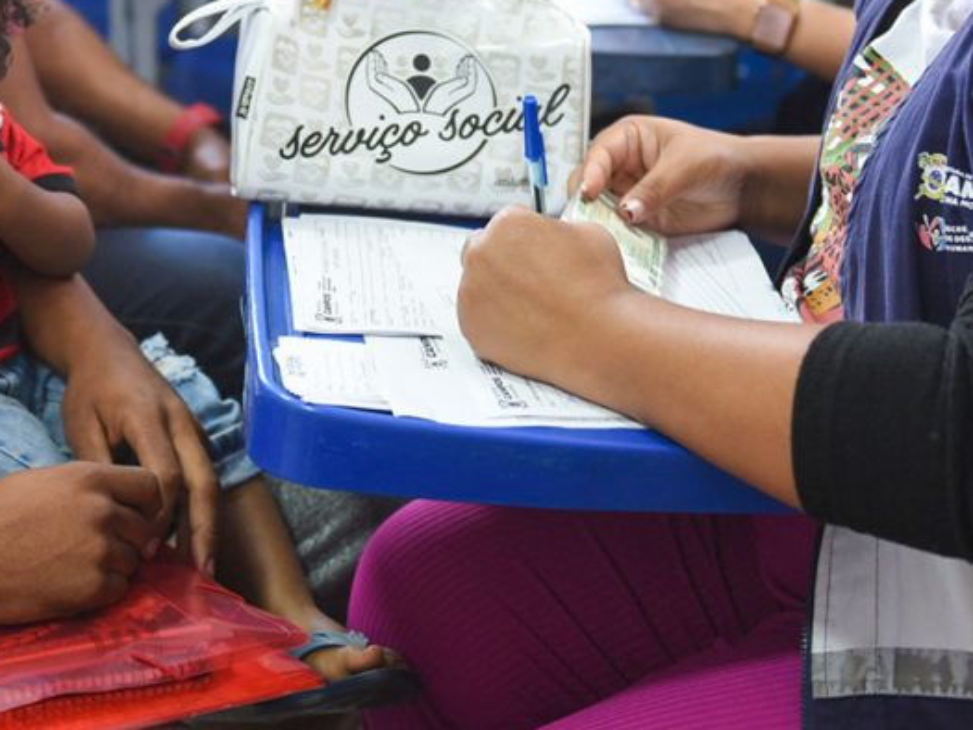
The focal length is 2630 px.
Find the distance between the white handbag and the camera. Tell me briefly.
The depth of the white handbag is 5.1 ft.

